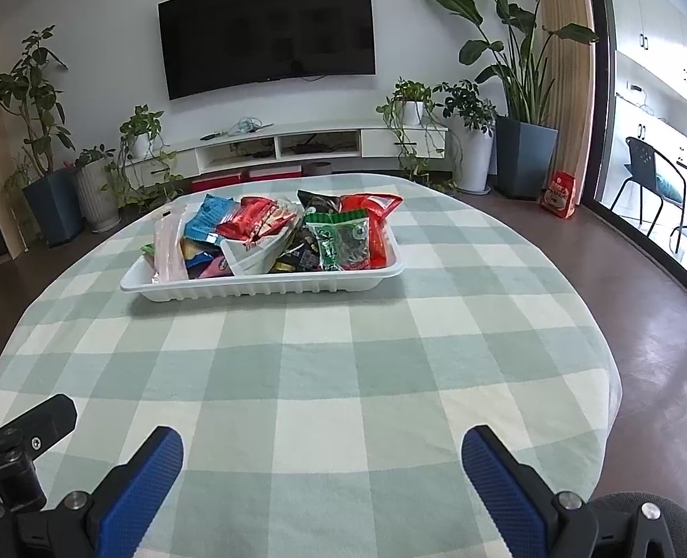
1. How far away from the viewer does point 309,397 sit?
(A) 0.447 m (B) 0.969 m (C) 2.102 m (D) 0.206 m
(D) 0.206 m
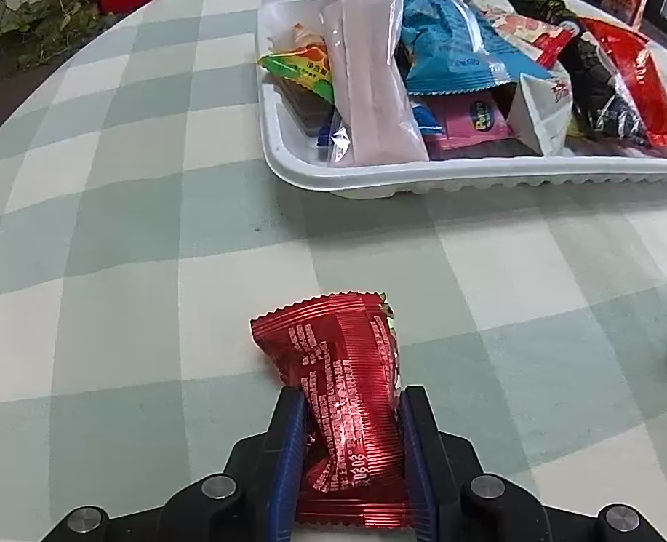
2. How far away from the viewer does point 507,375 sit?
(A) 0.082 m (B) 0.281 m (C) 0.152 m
(C) 0.152 m
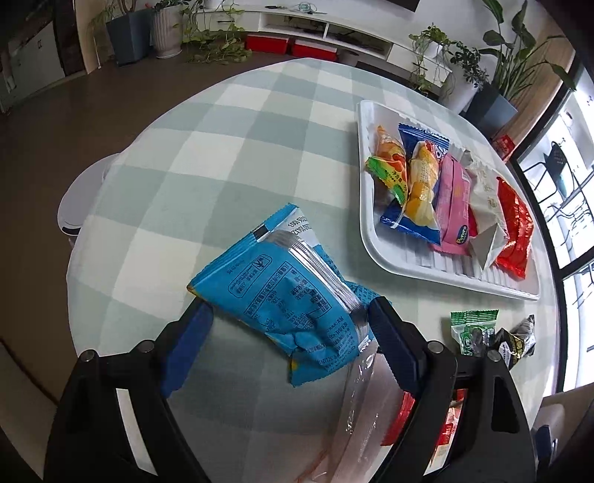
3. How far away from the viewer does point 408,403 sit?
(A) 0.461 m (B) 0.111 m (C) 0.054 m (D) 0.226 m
(B) 0.111 m
